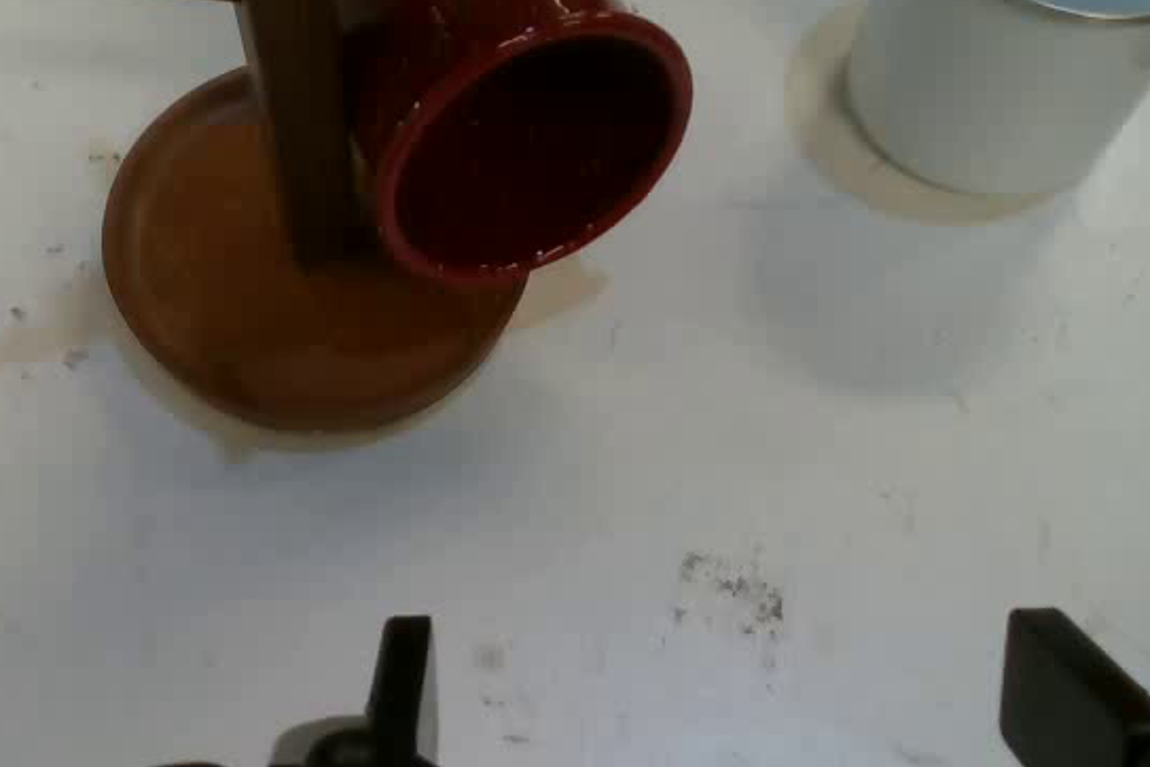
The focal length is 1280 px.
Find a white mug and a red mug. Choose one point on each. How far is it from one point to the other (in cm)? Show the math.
White mug: at (1002, 58), depth: about 40.2 cm
Red mug: at (517, 111), depth: about 43.1 cm
Difference in the image plane: about 15.0 cm
Depth difference = 43.1 - 40.2 = 2.9 cm
Straight-line distance = sqrt(difference in the image plane^2 + depth difference^2) = sqrt(15.0^2 + 2.9^2) = 15.3 cm
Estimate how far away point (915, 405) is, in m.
0.431
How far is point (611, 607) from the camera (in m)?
0.403
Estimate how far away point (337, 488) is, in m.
0.421
